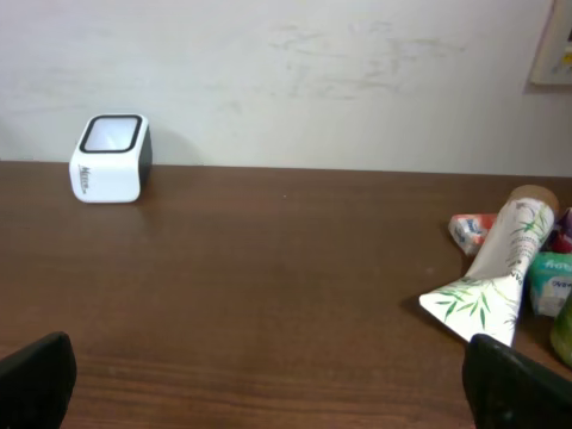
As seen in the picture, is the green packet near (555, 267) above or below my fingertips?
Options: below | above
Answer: above
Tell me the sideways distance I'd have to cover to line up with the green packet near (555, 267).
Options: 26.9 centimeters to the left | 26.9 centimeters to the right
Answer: 26.9 centimeters to the right
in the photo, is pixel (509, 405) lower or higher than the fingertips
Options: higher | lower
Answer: lower
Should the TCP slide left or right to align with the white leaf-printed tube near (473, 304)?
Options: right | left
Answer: right
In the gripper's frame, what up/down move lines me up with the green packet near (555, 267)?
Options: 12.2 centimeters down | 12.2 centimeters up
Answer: 12.2 centimeters down
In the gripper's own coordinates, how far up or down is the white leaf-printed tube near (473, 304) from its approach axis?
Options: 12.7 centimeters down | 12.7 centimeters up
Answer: 12.7 centimeters down
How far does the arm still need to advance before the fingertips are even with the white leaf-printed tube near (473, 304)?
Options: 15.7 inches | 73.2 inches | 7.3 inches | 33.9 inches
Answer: 7.3 inches
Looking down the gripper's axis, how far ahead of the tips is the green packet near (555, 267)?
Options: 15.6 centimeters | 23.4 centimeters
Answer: 23.4 centimeters
